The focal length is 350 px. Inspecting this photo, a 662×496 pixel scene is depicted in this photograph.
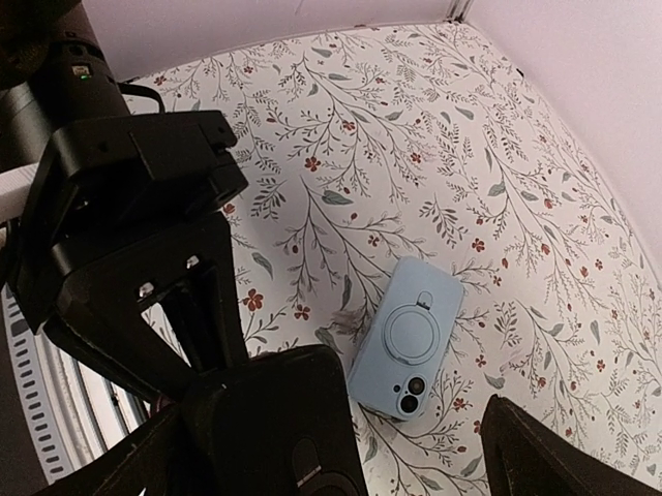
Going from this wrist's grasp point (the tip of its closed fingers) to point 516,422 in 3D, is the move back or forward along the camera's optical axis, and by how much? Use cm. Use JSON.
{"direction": "back", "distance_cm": 1.8}

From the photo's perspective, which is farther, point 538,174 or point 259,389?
point 538,174

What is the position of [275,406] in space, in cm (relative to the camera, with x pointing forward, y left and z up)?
(10.4, 1.8, -5.1)

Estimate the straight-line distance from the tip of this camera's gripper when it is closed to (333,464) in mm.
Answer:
39

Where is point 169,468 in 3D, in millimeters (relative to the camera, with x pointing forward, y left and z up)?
(79, 47, -63)

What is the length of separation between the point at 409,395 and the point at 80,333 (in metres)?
0.275

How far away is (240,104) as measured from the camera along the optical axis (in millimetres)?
402

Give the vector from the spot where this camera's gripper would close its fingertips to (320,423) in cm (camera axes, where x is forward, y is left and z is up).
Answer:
(2.6, 0.6, -1.3)

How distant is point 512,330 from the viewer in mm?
342

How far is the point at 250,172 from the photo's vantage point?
0.367 m

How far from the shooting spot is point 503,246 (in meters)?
0.380

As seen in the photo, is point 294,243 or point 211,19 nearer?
point 294,243

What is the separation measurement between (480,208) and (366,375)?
0.784 ft

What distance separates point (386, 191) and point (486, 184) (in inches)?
5.49

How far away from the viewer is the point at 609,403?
1.056ft

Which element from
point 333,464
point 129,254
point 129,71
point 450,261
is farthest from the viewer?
point 129,71

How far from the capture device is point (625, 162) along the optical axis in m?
0.435

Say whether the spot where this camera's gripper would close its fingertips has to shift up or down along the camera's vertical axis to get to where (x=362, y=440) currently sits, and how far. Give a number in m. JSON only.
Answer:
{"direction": "down", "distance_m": 0.121}

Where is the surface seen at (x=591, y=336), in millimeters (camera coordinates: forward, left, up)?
(353, -327, -114)

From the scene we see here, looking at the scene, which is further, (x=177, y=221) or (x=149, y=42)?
(x=149, y=42)

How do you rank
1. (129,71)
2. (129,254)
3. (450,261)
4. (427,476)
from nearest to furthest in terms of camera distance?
(129,254)
(427,476)
(450,261)
(129,71)

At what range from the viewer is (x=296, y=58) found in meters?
0.451

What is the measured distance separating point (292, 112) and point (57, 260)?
37.8cm

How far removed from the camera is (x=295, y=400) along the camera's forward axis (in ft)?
0.369

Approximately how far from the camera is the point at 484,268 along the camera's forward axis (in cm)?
36.5

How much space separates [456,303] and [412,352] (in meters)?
0.070

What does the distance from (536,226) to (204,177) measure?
16.74 inches
